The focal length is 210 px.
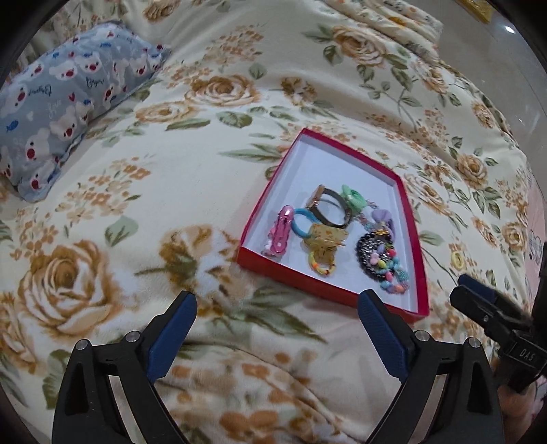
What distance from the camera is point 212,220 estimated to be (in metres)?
0.209

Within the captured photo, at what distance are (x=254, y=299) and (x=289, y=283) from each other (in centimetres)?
3.4

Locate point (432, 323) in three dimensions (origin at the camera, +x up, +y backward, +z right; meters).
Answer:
(-0.109, -0.186, 0.189)

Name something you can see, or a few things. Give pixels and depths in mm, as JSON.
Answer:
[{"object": "red tray", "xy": [328, 285], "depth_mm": 167}, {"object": "floral blanket", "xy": [143, 191], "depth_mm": 230}]

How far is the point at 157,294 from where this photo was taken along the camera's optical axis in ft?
0.553

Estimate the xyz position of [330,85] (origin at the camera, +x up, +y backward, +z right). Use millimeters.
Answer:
(390, -438, 140)

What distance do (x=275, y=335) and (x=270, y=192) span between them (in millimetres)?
162

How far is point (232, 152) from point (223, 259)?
179 mm

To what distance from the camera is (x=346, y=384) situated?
139 mm

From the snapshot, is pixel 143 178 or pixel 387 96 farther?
pixel 387 96

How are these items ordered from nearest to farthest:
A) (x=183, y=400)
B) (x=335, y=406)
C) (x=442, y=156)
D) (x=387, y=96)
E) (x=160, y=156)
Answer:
(x=183, y=400) → (x=335, y=406) → (x=160, y=156) → (x=387, y=96) → (x=442, y=156)

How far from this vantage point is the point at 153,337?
0.210 ft

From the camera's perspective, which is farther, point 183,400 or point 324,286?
point 324,286

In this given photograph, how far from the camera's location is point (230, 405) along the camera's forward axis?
0.345ft

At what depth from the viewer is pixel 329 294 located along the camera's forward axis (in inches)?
7.08

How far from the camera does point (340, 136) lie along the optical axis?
1.401 ft

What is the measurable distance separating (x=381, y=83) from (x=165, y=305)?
26.87 inches

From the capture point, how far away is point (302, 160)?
32.1 centimetres
